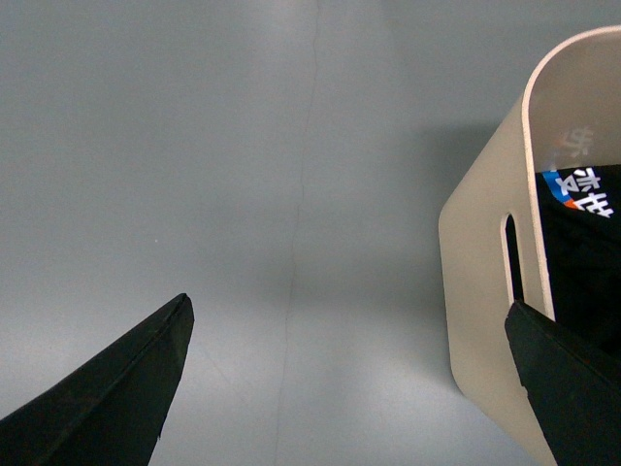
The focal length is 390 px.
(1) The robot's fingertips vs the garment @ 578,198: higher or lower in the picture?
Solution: lower
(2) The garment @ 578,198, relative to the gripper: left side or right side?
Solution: right
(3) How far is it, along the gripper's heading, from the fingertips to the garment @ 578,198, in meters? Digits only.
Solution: 0.245
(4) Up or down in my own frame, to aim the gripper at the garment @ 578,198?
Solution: down
